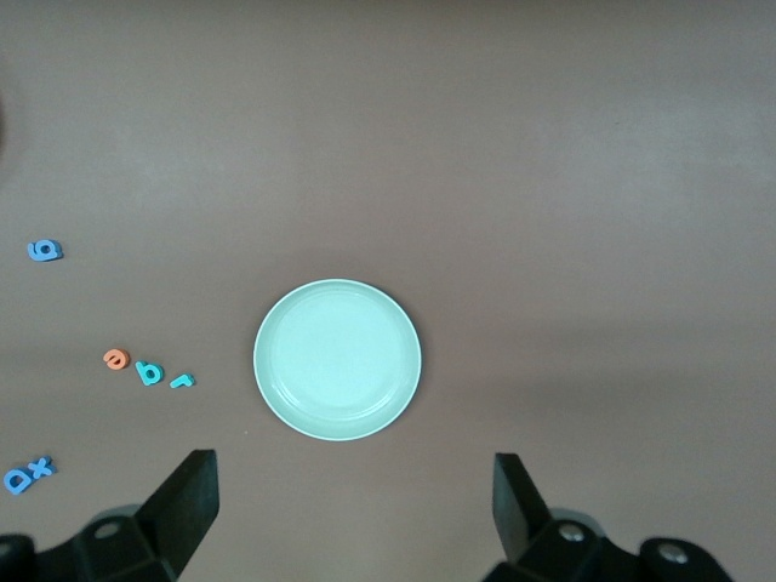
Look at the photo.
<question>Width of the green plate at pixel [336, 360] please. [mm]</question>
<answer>199</answer>
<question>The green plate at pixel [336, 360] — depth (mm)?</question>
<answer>575</answer>
